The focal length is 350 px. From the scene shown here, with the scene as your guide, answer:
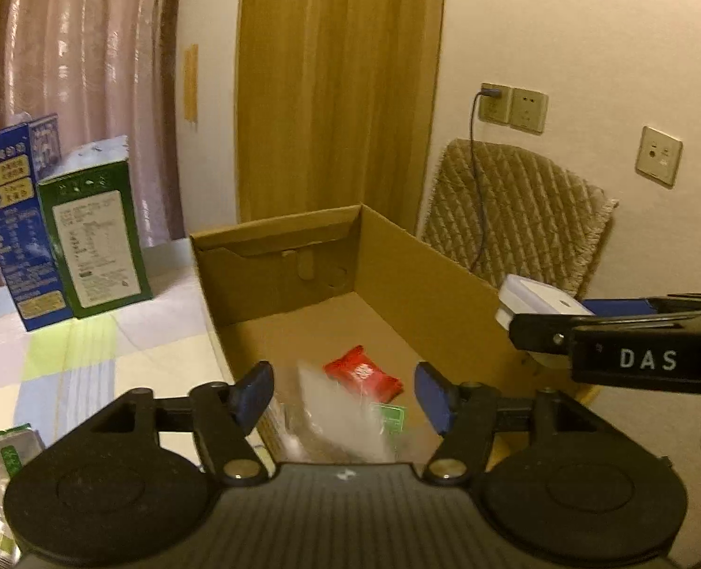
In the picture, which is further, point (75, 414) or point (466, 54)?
point (466, 54)

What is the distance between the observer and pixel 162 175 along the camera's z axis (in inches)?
46.69

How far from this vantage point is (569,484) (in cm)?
4.8

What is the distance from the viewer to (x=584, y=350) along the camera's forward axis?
4.32 inches

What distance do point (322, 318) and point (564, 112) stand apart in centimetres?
60.7

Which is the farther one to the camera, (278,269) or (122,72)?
(122,72)

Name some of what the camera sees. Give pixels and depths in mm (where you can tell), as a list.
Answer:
- cardboard box [433, 284]: 347 mm
- white night light [537, 301]: 169 mm
- blue carton [8, 219]
- green carton [93, 233]: 350 mm
- blurred clear-wrapped packet [339, 416]
- worktop [114, 355]: 346 mm

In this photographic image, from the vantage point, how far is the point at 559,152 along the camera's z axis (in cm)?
58.0

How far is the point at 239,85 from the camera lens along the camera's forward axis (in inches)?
20.64

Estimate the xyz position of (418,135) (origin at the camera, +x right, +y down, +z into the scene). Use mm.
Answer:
(174, -378, 823)

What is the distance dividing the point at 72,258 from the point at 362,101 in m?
0.627

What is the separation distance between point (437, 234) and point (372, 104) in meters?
0.340

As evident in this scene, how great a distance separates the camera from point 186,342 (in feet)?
1.251

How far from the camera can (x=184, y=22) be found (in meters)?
0.819

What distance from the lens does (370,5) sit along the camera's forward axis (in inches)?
22.22

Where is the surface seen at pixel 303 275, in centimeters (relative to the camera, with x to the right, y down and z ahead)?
(-5.7, -1.1, 42.9)

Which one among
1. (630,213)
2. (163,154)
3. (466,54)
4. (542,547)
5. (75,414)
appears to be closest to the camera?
(542,547)

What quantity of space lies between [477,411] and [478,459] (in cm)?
2.2
